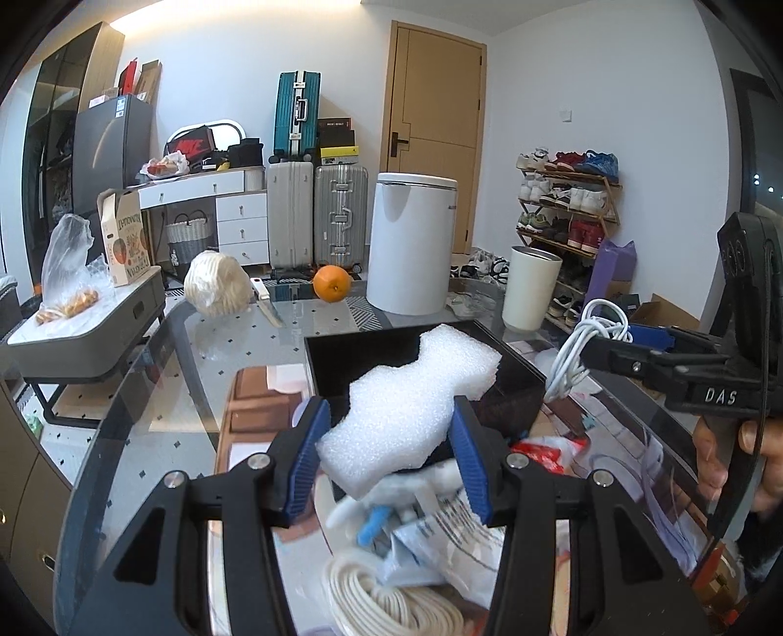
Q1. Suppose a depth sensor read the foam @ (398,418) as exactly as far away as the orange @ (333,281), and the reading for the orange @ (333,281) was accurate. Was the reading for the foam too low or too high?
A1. too high

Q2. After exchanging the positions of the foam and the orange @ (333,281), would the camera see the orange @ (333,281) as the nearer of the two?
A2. yes

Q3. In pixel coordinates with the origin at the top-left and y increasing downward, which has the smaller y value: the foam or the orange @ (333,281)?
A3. the orange

